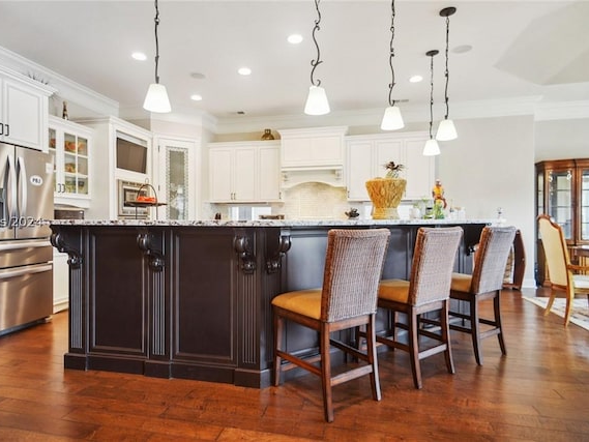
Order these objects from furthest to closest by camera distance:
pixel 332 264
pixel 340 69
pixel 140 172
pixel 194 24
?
pixel 140 172 → pixel 340 69 → pixel 194 24 → pixel 332 264

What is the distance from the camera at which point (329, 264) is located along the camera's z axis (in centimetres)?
178

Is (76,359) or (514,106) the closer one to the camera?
(76,359)

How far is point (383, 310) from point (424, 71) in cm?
296

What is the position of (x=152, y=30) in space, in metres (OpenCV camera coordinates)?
(-1.31, -1.75, 3.21)

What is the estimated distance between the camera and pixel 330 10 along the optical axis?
2.93 meters

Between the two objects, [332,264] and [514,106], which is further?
[514,106]

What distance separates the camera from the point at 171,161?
5.50 metres

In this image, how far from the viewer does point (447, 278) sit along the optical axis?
2.32 metres

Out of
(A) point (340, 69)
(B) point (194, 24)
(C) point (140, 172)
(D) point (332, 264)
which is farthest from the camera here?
(C) point (140, 172)

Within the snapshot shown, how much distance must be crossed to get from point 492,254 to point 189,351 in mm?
2157

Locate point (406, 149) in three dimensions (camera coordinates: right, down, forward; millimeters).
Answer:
(1661, -1063, 5304)

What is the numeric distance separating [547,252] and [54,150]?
18.1 feet

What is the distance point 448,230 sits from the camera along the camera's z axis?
2196 mm

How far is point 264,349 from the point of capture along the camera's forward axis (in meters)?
2.16

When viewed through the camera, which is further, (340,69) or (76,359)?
(340,69)

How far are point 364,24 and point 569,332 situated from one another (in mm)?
3333

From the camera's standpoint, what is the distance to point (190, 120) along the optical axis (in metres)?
5.70

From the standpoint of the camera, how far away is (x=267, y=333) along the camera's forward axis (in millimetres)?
2176

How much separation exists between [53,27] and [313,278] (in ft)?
10.6

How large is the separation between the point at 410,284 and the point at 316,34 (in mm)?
2474

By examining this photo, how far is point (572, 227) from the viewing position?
537 centimetres

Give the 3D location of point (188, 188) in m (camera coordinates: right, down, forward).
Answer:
(-1.71, -0.52, 5.64)
